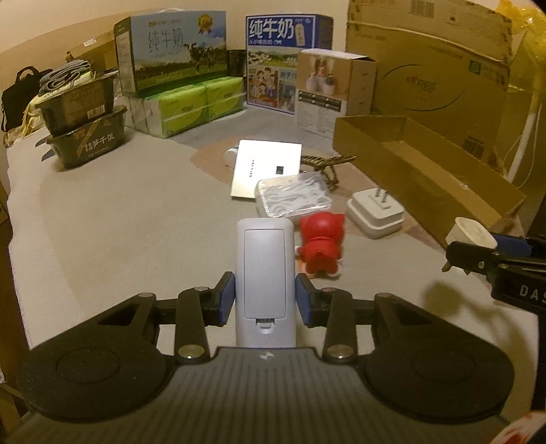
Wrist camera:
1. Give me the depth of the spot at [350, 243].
283 mm.
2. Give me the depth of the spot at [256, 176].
341 mm.
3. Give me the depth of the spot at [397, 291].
228 mm.
